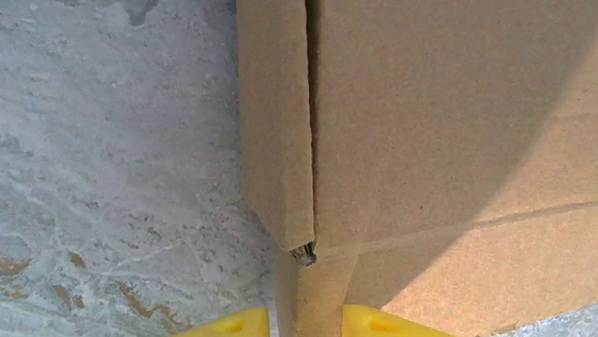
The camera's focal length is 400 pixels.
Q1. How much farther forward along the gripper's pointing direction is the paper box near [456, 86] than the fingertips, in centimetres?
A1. 2.1

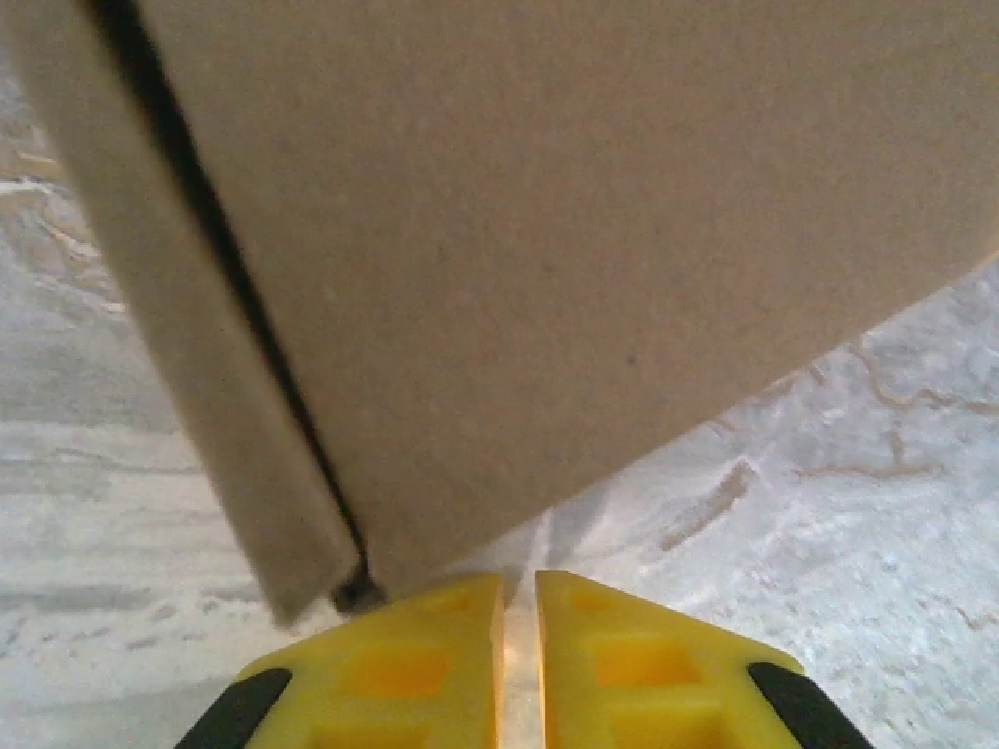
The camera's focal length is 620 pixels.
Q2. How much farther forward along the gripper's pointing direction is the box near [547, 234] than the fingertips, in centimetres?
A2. 2.1

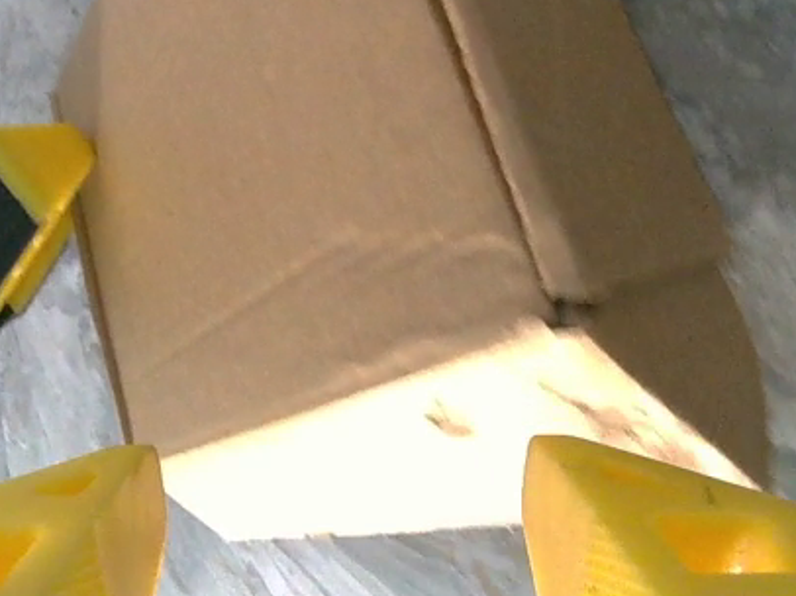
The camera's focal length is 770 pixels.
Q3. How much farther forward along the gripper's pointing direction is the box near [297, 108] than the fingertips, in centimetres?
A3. 6.8

